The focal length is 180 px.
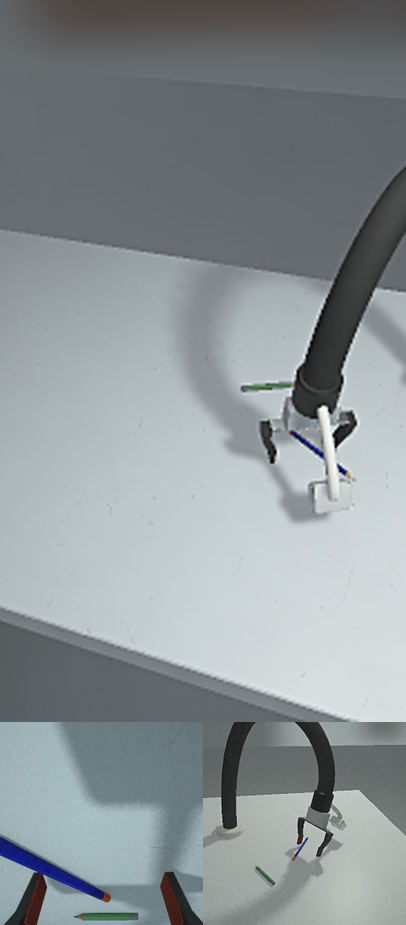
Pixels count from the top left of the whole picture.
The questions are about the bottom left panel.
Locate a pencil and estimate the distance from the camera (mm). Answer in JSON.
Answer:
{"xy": [34, 862], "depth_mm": 96}

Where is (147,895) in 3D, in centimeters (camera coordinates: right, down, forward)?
(4.6, 7.1, 17.3)

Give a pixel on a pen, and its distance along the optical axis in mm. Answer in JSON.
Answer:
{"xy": [107, 916], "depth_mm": 240}

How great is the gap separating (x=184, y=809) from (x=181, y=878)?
0.281 ft

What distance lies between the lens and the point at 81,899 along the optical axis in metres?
0.186

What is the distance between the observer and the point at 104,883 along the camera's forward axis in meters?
0.142

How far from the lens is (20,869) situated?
0.118 meters

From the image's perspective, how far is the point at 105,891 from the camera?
6.34 inches

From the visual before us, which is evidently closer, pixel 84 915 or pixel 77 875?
pixel 77 875

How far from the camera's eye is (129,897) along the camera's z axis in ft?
0.586

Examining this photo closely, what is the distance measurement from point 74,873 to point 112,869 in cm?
2.8

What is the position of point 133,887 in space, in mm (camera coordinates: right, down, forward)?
(28, 56, 153)

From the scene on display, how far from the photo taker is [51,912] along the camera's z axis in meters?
0.239

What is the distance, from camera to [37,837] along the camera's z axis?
8.5cm

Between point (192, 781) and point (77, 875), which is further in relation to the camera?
point (77, 875)

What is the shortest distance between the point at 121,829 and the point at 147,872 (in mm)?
60

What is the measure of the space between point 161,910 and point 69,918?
0.480ft

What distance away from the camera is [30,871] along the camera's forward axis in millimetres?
121
